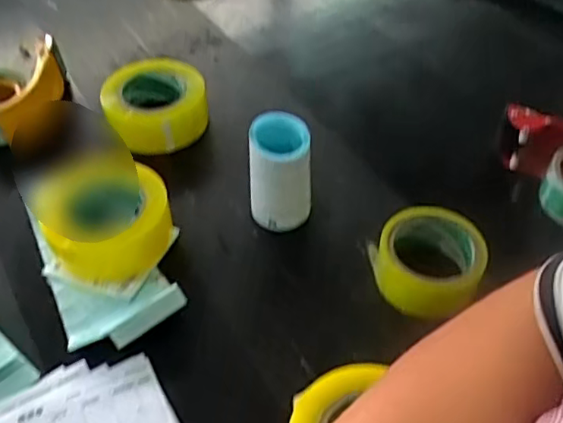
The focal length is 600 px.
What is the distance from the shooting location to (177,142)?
30.29 inches

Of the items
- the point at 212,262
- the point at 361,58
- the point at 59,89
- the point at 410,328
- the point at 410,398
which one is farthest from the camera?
the point at 361,58

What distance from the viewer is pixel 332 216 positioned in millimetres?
661

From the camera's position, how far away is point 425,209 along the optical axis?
1.938ft

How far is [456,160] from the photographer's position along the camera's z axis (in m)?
1.114

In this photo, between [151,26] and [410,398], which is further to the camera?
[151,26]

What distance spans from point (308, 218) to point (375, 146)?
46.9 cm

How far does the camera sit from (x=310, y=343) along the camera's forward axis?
56.0 centimetres

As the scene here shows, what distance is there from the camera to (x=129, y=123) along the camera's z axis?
738 millimetres

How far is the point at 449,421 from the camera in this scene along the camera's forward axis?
1.091 feet

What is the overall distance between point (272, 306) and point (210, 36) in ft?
1.885

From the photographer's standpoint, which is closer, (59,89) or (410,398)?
(410,398)

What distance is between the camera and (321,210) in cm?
65.6

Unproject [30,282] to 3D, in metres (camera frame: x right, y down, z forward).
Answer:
(-0.252, 0.072, 0.596)

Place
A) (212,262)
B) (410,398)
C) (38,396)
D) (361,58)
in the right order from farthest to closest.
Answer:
1. (361,58)
2. (212,262)
3. (38,396)
4. (410,398)

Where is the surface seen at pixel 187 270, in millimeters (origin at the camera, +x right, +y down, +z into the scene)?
(-95, 60, 600)

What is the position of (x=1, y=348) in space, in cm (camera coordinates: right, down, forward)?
(-25.7, 12.6, 54.1)

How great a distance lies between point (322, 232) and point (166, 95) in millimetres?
302

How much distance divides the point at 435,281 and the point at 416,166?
597mm

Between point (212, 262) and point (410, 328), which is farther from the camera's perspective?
point (212, 262)

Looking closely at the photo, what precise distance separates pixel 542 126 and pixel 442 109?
39.3 cm

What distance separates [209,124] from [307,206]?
0.749 ft

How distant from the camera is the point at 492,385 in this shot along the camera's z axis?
32.9 centimetres
